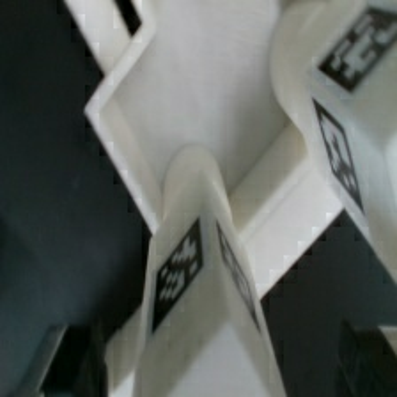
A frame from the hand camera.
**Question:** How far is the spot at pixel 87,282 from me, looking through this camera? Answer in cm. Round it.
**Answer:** 16

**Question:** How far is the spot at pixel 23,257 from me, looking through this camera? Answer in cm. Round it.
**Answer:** 15

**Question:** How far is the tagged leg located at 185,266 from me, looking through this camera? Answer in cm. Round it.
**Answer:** 9

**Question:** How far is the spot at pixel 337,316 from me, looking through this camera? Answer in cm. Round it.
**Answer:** 19

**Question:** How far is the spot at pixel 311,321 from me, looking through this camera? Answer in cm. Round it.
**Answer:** 19

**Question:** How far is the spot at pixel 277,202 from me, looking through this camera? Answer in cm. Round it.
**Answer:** 13

